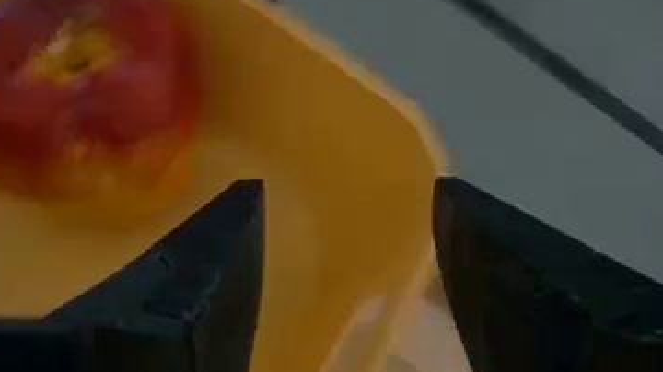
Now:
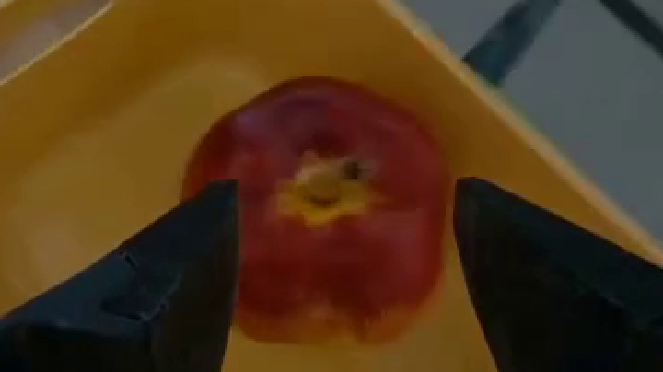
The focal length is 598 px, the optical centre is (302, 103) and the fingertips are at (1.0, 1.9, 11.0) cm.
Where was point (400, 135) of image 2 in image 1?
[140, 6]
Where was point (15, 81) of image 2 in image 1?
out of view
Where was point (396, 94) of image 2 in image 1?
out of view
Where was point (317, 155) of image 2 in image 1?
[68, 29]
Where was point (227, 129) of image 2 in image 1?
out of view
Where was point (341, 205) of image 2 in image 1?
[91, 66]
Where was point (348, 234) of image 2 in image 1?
[96, 86]
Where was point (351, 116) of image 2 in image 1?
out of view
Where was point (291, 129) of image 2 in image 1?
[42, 11]
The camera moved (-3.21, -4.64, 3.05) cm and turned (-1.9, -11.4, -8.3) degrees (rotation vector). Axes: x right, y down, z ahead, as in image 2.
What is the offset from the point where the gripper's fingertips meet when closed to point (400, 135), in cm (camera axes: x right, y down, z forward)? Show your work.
Match in image 1: (140, 6)
Lens distortion: small
With the camera's turn undone = (140, 6) rotated by (1.9, 11.4, 8.3) degrees = (278, -25)
Shift in y = -25 - 135 = -160 px
Pixels from centre = -25 - 103 = -128 px
Depth = (focal length × move down - pixels from centre × move ahead) / shift = (598 × (-4.64) - (-128) × 3.05) / (-160) = (-2774.72 - (-390.4)) / (-160) = -2384.32 / (-160) = 14.9 cm
Right of the camera = (x - centre x) × depth / focal length = (400 - 302) × 14.9 / 598 = 2.4 cm
Down from the camera = (y - centre y) × depth / focal length = (135 - 103) × 14.9 / 598 = 0.8 cm
From the fingertips = (right, down, depth) - fingertips = (2.4, 0.8, 14.9) - (1.0, 1.9, 11.0) = (1.4, -1.1, 3.9) cm
Would closing now pinch that exact spot? no
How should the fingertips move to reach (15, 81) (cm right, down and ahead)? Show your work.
Match in image 1: out of view, so can't triangulate
Depth by eye ≈ 17.2 cm
Right of the camera = (x - centre x) × depth / focal length = (15 - 302) × 17.2 / 598 = -8.3 cm
Down from the camera = (y - centre y) × depth / focal length = (81 - 103) × 17.2 / 598 = -0.6 cm
From the fingertips = (right, down, depth) - fingertips = (-8.3, -0.6, 17.2) - (1.0, 1.9, 11.0) = (-9.3, -2.5, 6.2) cm
Would closing now pinch that exact spot? no
